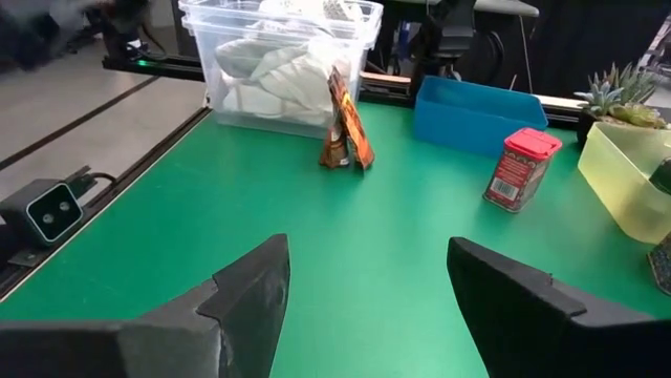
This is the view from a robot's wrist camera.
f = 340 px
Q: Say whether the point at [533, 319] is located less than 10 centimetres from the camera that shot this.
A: Yes
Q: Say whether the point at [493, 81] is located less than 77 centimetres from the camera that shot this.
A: No
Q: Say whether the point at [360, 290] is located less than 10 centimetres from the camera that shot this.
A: No
